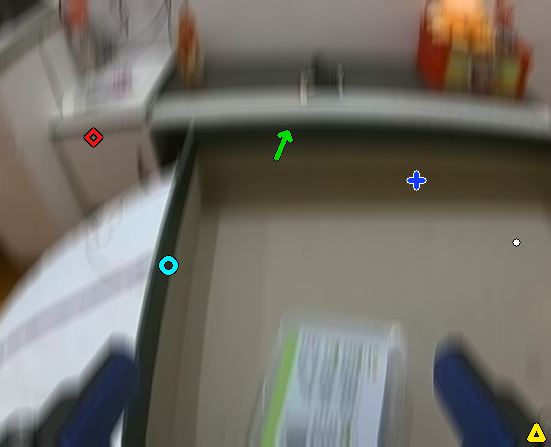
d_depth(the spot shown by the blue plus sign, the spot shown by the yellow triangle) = 0.204 m.
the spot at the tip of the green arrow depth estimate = 0.247 m.
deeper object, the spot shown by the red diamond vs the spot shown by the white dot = The spot shown by the red diamond.
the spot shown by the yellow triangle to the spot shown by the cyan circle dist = 0.167 m.
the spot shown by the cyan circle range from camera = 0.186 m.
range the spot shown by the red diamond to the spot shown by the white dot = 1.021 m.
